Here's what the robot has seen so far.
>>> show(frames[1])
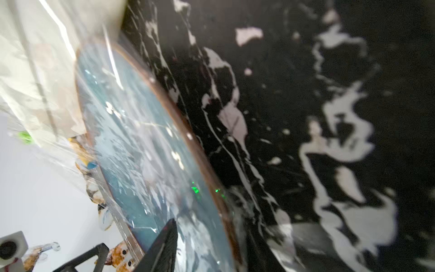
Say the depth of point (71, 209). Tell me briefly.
Approximately 579 mm.
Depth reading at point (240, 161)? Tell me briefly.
Approximately 83 mm.
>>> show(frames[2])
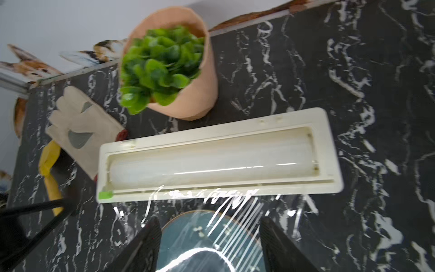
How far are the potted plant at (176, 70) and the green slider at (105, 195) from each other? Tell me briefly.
Looks like 241 mm.
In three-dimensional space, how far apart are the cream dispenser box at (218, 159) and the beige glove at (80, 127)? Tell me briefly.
Roughly 388 mm in a straight line.
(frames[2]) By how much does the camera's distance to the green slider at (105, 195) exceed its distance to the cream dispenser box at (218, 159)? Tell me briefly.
The green slider at (105, 195) is farther by 47 mm.
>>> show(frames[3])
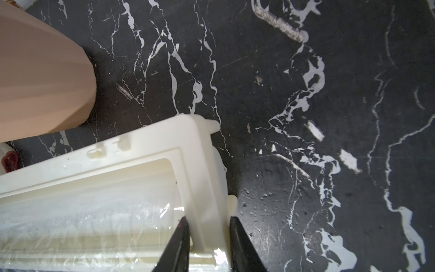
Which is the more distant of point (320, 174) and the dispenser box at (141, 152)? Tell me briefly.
That would be point (320, 174).
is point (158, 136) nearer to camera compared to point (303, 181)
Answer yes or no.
Yes
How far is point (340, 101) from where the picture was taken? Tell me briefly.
It's 126 mm away.
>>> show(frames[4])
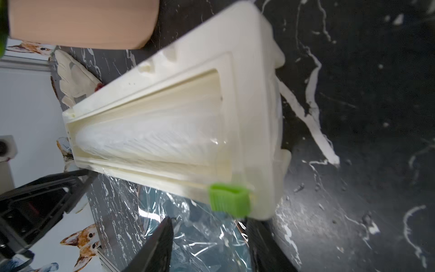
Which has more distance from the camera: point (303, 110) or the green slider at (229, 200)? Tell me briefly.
Point (303, 110) sits farther back.
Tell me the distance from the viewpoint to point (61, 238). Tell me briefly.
Close to 603 mm.
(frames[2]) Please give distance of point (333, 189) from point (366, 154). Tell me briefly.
I'd say 113 mm.
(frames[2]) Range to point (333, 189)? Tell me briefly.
I'd estimate 174 mm.
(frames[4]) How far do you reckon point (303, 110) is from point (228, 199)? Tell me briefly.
Straight line: 95 mm.
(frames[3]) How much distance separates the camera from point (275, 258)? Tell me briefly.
It's 155 mm away.
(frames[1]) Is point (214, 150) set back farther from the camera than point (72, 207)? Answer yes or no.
No
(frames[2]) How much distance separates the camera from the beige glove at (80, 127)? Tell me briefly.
I'd estimate 390 mm.
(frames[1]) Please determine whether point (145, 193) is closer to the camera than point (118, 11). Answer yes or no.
No
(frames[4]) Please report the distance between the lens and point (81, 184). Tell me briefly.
The camera is 228 mm from point (81, 184).
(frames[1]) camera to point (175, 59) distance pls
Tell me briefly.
92 mm, roughly.
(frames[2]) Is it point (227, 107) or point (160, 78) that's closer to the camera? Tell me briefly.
Point (160, 78) is nearer the lens.
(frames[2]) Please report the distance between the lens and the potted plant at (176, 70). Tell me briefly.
It's roughly 179 mm from the lens.
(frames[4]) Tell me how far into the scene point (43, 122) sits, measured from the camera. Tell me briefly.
About 566 mm from the camera.
